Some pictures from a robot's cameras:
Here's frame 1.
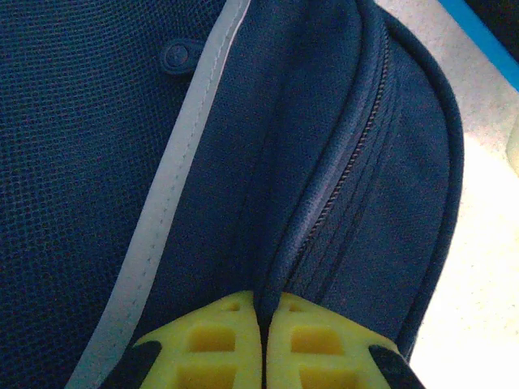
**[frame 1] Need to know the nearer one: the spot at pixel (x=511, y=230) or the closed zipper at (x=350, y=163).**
closed zipper at (x=350, y=163)

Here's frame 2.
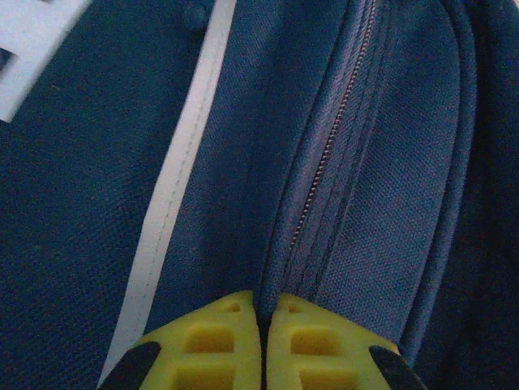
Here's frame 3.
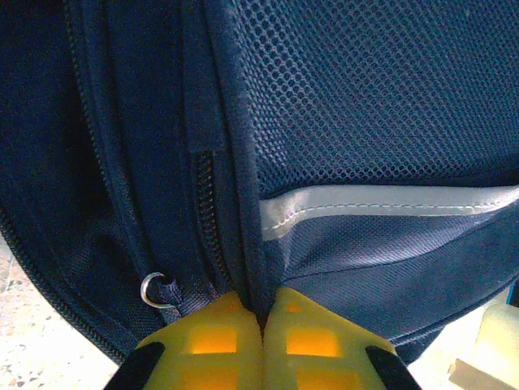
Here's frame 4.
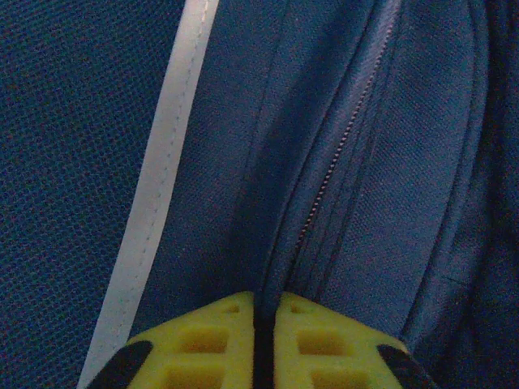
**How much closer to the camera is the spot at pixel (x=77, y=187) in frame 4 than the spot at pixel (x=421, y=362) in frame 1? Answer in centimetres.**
16

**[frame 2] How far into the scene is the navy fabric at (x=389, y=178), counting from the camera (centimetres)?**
10

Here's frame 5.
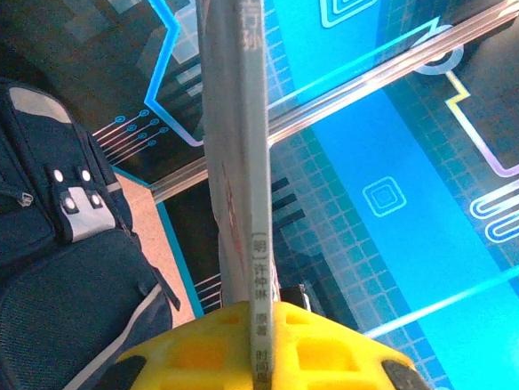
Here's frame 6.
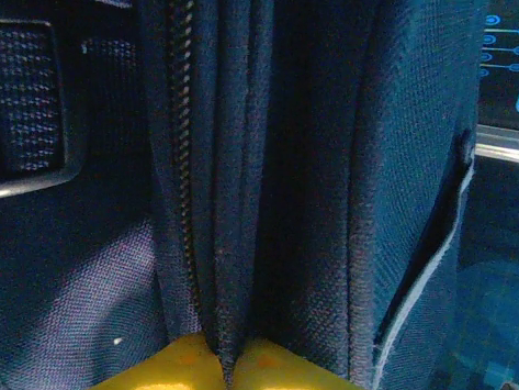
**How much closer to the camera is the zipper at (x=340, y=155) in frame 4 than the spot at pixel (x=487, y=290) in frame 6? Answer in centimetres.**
63

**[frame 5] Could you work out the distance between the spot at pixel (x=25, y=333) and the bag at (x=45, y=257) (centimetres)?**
7

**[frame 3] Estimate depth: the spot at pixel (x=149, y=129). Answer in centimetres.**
9

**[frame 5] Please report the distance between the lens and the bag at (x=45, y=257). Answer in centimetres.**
31

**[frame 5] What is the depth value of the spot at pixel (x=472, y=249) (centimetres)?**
69

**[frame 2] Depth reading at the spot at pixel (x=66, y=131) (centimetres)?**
13

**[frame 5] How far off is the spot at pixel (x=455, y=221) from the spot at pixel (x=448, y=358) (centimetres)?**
27

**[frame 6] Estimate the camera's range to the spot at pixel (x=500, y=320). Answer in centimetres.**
70

